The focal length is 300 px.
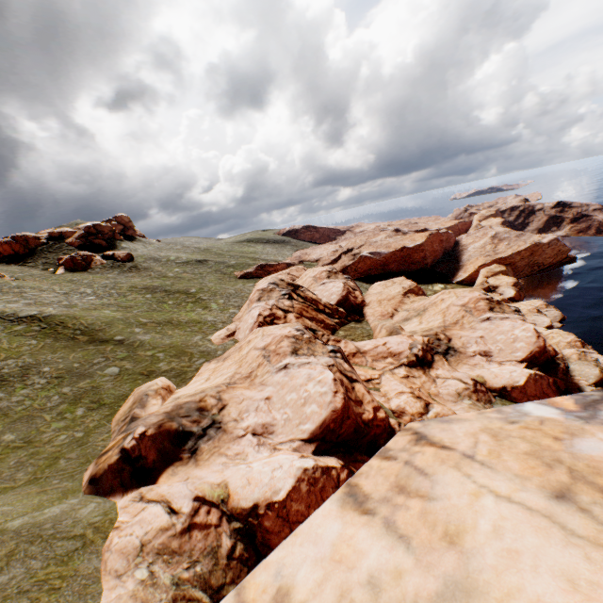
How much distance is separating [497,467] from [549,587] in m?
1.27

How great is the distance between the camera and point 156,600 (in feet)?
35.6

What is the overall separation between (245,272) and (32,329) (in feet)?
128

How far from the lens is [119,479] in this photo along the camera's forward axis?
658 inches

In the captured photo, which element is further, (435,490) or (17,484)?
(17,484)

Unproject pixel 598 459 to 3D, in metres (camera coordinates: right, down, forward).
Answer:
(2.88, 1.53, 2.93)

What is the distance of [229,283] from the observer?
61.9 m

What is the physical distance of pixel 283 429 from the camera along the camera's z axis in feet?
64.2

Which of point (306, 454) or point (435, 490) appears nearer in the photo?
point (435, 490)

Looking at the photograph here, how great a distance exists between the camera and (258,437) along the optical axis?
61.8ft

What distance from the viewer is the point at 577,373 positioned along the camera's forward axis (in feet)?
104

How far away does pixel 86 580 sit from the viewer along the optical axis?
464 inches

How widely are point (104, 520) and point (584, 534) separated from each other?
61.8ft

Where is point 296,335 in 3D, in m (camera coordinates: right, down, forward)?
(-0.46, 3.05, 26.75)

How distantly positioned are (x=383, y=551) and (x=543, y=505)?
1342 millimetres

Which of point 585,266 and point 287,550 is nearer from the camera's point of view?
point 287,550

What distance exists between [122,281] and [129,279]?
5.29 feet

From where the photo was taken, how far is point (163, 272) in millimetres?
62938

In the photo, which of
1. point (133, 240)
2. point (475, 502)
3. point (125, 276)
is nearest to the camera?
point (475, 502)

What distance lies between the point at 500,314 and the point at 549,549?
41451 millimetres

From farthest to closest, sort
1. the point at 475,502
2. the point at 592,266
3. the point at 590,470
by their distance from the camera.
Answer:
the point at 592,266 > the point at 590,470 > the point at 475,502

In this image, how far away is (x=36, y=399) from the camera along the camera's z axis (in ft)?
79.0

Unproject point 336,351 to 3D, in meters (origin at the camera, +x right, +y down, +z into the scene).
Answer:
(3.09, 4.41, 26.38)
